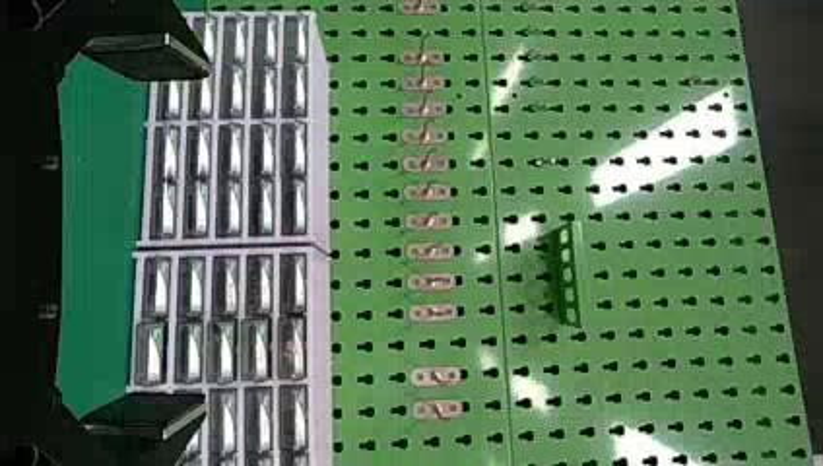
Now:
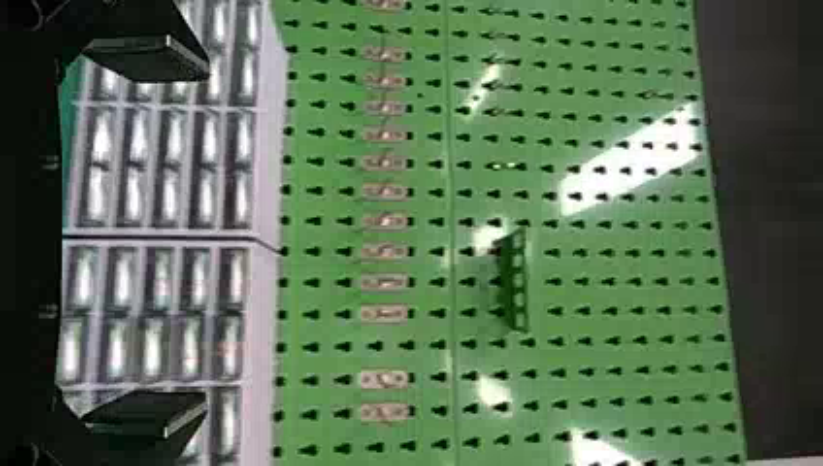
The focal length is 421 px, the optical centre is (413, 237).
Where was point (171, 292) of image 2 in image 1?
[239, 297]
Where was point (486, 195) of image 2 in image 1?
[528, 191]
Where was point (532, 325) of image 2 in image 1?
[583, 319]
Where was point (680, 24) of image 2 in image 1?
[721, 6]
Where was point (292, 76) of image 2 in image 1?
[334, 85]
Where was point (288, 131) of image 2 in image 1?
[333, 138]
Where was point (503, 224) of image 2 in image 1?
[548, 219]
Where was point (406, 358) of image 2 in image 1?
[458, 355]
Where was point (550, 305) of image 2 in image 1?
[599, 299]
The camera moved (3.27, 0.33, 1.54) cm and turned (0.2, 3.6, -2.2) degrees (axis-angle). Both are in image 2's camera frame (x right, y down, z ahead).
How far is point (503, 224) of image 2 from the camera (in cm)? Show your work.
In image 1: (548, 219)
Lens distortion: small
Corrected for the turn = (548, 219) rotated by (-0.2, -3.6, 2.2) degrees = (520, 225)
Parallax in x = 520 - 503 = 17 px
Pixels from centre = 520 - 413 = 107 px
Depth = (focal length * move right - pixels from centre * move ahead) / parallax = (421 * 3.27 - 107 * 1.54) / 17 = (1376.67 - 164.78) / 17 = 1211.89 / 17 = 71.3 cm
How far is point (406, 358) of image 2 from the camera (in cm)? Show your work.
In image 1: (458, 355)
Lens distortion: small
Corrected for the turn = (458, 355) rotated by (-0.2, -3.6, 2.2) degrees = (427, 357)
Parallax in x = 427 - 406 = 21 px
Pixels from centre = 427 - 413 = 14 px
Depth = (focal length * move right - pixels from centre * move ahead) / parallax = (421 * 3.27 - 14 * 1.54) / 21 = (1376.67 - 21.56) / 21 = 1355.11 / 21 = 64.5 cm
